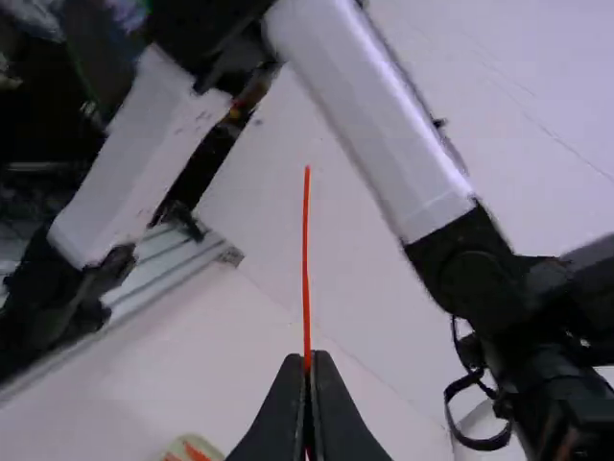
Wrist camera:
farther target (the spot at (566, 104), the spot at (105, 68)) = The spot at (566, 104).
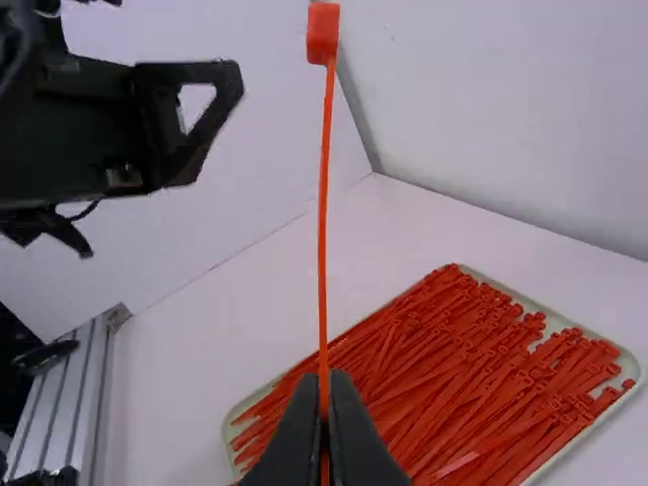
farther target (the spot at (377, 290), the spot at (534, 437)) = The spot at (377, 290).
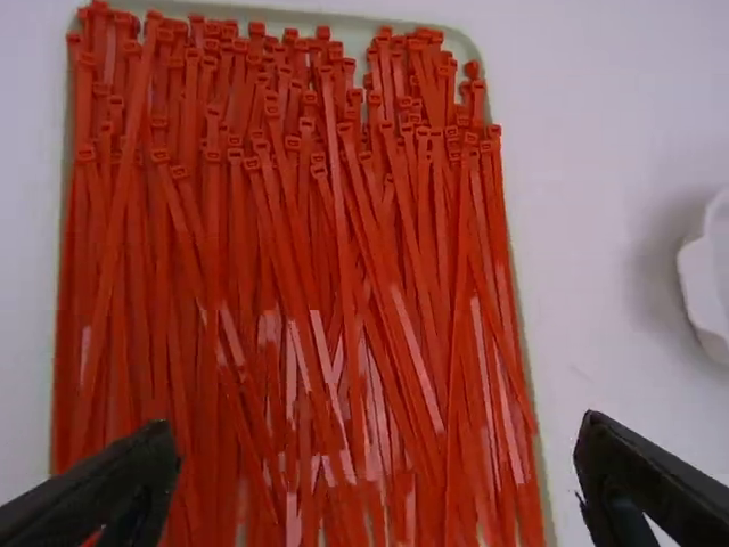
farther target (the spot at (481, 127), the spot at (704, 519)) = The spot at (481, 127).
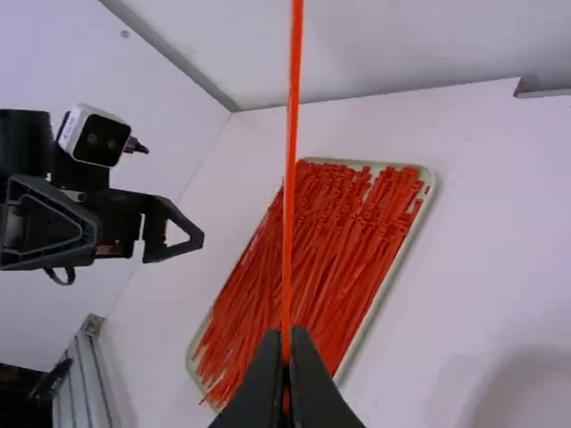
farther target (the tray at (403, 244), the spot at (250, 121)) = The spot at (250, 121).
